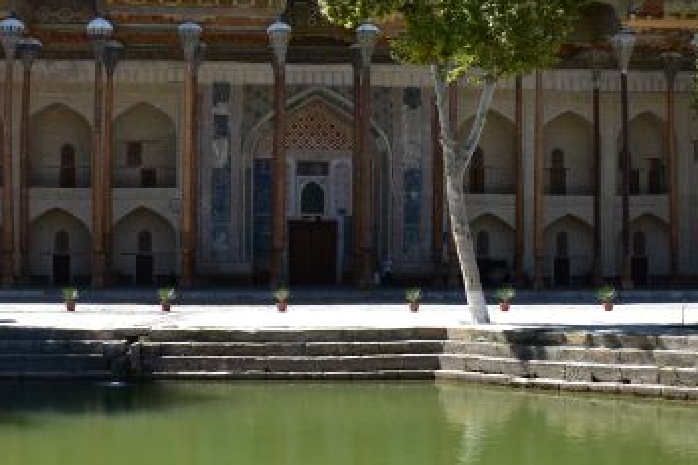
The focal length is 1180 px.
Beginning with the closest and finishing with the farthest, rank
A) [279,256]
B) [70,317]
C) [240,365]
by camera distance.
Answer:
1. [240,365]
2. [70,317]
3. [279,256]

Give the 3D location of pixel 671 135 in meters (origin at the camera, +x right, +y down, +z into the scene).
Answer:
(7.41, -2.23, 27.07)

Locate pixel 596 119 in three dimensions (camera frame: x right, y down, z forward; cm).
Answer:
(569, -260, 2707)

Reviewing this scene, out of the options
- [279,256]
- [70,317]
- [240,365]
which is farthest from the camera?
[279,256]

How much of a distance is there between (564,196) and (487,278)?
3.09 metres

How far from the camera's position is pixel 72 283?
28.2m

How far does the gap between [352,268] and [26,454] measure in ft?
65.2

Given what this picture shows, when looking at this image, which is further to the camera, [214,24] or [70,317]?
[214,24]

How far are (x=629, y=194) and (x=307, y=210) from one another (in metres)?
8.15

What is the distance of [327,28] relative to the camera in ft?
91.6

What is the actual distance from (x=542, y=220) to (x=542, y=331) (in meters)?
14.6

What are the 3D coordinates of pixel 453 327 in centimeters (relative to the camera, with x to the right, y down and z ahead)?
(127, 115, 1436)

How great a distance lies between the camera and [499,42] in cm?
1444

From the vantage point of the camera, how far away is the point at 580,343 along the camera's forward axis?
524 inches

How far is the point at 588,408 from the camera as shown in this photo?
11.6 m

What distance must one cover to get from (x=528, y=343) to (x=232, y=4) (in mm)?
13727

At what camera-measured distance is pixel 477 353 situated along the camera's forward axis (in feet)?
45.5

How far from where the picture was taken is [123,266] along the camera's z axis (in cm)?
2921

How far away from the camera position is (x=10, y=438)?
932cm

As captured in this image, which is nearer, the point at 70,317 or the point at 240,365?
the point at 240,365

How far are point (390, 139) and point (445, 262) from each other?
364 cm

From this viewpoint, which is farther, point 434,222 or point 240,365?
point 434,222

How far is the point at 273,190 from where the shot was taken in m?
25.9
